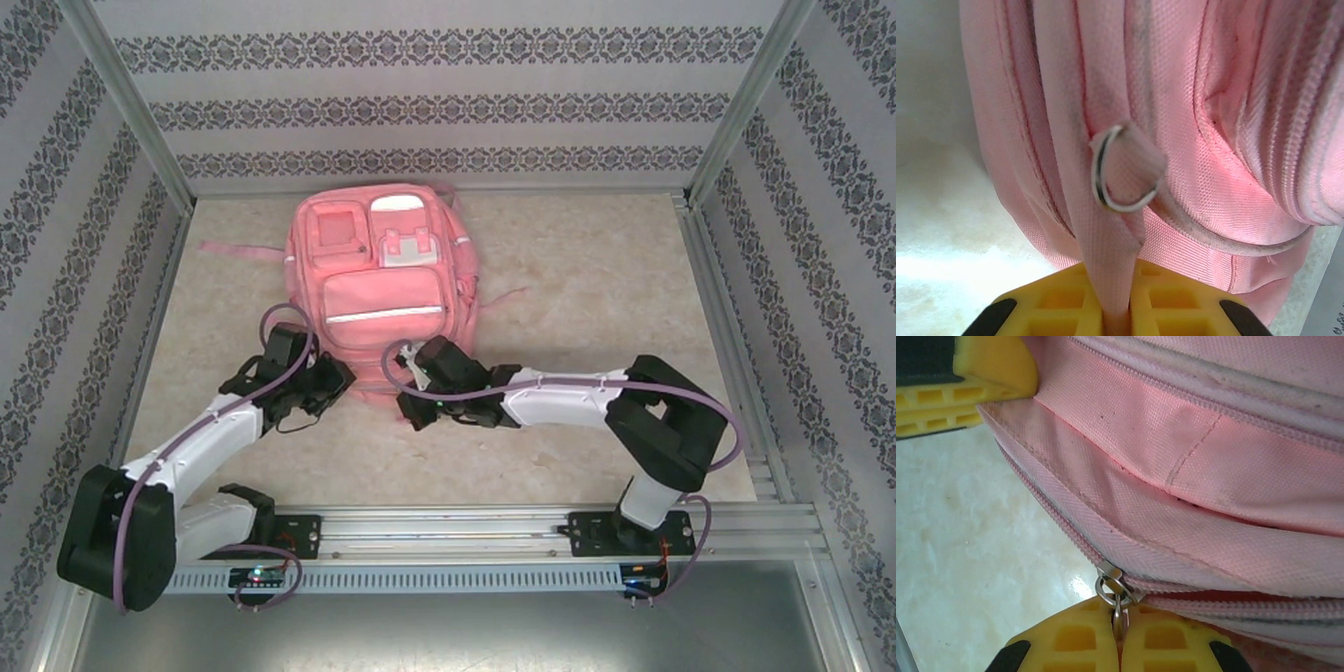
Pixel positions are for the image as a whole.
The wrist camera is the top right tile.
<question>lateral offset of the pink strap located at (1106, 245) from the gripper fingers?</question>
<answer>3 millimetres to the left</answer>
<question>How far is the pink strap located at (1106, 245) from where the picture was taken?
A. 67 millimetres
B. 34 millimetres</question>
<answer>A</answer>
